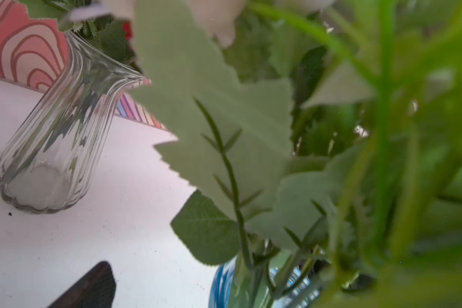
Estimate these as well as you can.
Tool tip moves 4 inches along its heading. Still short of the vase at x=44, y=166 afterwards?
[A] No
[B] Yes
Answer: B
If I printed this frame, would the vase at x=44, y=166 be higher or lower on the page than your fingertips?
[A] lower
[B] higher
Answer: B
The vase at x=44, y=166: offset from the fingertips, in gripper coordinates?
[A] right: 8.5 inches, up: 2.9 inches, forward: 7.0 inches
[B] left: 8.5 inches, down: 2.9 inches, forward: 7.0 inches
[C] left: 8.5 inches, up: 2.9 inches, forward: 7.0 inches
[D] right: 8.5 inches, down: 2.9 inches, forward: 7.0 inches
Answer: B
